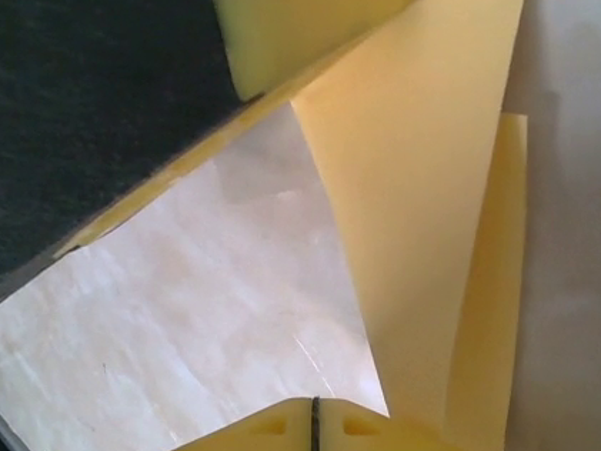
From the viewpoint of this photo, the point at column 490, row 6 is 76 mm away.
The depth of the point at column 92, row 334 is 192 mm.
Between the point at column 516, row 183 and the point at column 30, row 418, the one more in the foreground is the point at column 516, row 183.
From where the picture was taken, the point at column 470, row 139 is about 83 mm away.
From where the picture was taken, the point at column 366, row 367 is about 111 mm away.
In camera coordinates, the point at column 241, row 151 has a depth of 118 mm.
